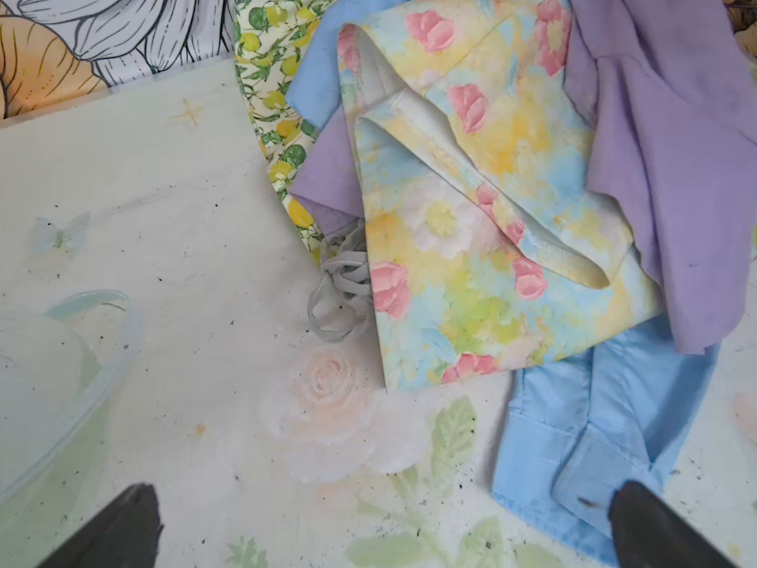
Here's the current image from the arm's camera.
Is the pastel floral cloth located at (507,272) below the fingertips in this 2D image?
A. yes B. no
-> B
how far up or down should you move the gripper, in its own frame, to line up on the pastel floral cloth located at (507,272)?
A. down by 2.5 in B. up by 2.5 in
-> A
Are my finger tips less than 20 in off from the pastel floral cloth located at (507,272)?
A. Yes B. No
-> A
